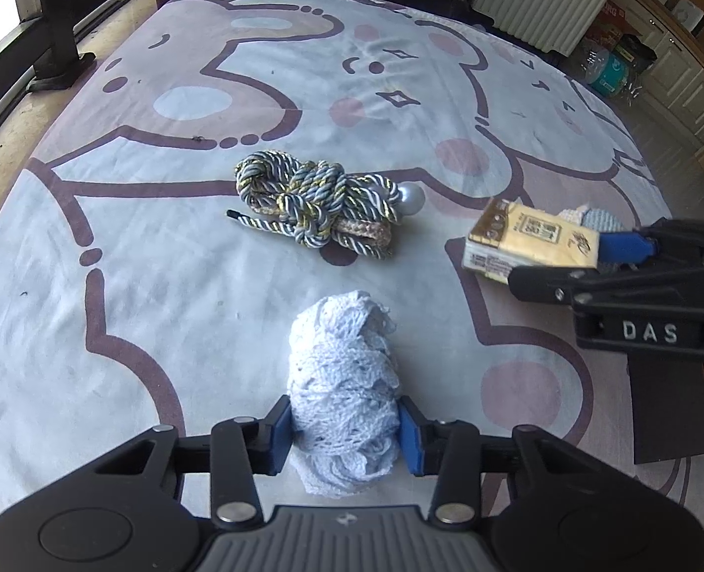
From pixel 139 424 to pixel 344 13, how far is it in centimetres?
45.0

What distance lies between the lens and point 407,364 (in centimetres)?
18.0

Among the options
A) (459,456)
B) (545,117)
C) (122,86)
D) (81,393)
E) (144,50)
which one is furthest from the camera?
(545,117)

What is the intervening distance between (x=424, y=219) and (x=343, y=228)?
0.209 feet

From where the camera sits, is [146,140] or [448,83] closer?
[146,140]

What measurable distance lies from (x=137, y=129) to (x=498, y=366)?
0.939 feet

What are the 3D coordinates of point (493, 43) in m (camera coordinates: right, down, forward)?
(0.195, -0.341, 0.405)

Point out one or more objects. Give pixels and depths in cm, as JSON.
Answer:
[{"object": "printed cartoon-bear cloth", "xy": [148, 304], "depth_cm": 16.5}, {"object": "round pearl-like bead", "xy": [411, 199], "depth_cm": 19.0}]

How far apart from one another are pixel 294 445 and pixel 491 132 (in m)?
0.296

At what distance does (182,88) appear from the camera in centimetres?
24.3

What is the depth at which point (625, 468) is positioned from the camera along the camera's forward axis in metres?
0.181

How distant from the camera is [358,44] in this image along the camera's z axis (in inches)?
12.55

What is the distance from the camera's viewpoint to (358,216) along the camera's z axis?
0.184 m

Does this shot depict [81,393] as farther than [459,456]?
Yes

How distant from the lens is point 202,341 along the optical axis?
0.537 feet

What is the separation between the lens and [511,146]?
0.955 feet

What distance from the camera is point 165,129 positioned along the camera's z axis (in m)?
0.220

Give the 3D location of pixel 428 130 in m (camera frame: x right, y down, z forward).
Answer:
(0.059, -0.122, 0.268)
